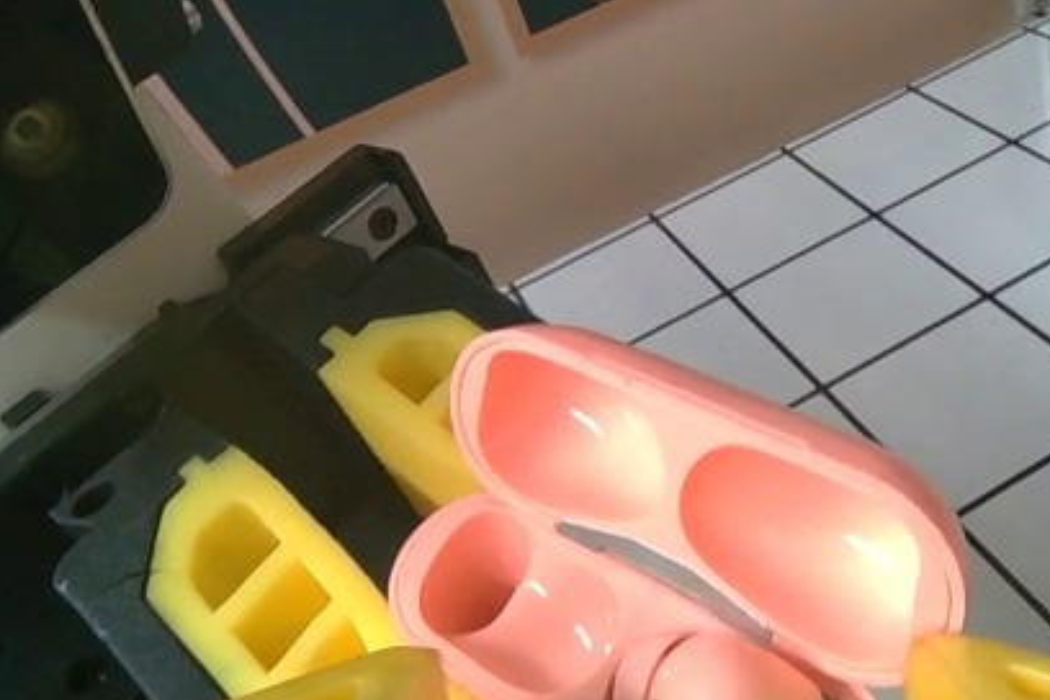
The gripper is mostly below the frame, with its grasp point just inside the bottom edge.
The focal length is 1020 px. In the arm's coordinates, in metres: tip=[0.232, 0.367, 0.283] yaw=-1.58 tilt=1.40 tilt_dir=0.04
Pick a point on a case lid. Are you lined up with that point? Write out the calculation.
Case lid: pixel (595, 436)
Where the gripper would land if lowered straight down: (678, 694)
Gap right in the image ≈ -0.007 m
Gap up in the image ≈ 0.029 m
Image right, in the arm's axes = (cos(yaw), sin(yaw)) = (cos(-1.58), sin(-1.58)) = (-0.009, -1.000)
Image up, in the arm's axes = (-sin(yaw), cos(yaw)) = (1.000, -0.009)
Move = gap right × image right + gap up × image up = -0.007 × (-0.009, -1.000) + 0.029 × (1.000, -0.009) = (0.029, 0.007) m
New position = tip + move = (0.232, 0.367) + (0.029, 0.007) = (0.261, 0.374) m
Distance to move = √(0.029² + 0.007²) = 0.030 m
Lined up (within 0.02 m)? 0.030 ≥ 0.02, so no
